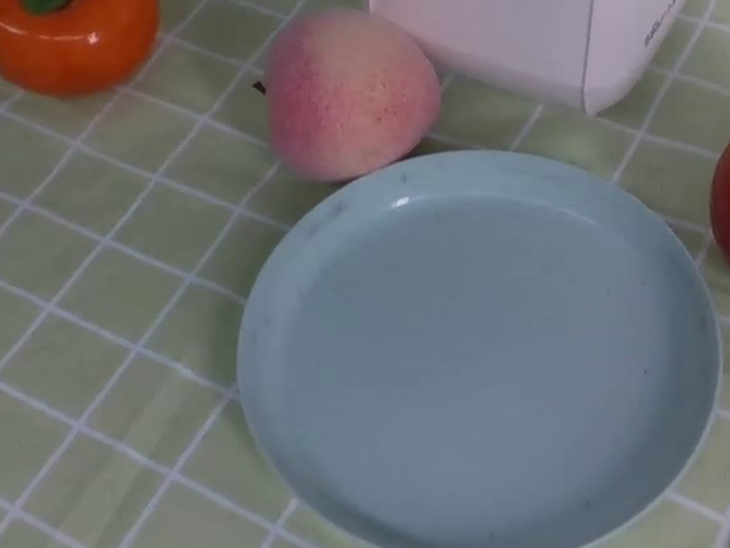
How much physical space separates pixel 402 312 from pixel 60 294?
0.153 meters

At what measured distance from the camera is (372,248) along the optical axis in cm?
50.2

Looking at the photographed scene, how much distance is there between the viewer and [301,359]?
0.475 meters

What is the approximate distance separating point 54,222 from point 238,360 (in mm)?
135

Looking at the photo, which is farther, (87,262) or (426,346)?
(87,262)

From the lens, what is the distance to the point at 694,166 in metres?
0.512

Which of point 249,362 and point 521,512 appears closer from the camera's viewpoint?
point 521,512

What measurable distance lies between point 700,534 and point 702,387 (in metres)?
0.053

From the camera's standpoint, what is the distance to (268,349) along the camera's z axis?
47.2cm

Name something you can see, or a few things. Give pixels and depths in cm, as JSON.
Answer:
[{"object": "plate", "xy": [479, 355], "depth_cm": 46.7}]

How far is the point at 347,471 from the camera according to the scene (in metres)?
0.445

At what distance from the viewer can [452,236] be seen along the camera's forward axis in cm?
50.1

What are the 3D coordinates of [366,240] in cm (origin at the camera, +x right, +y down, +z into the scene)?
(0.1, -1.5, 50.5)

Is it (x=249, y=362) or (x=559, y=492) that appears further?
(x=249, y=362)

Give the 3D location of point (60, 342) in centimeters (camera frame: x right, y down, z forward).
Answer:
(-13.0, 2.9, 49.7)

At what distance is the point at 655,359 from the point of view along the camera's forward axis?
0.455 meters

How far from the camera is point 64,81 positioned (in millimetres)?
549

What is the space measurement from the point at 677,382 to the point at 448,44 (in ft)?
0.585
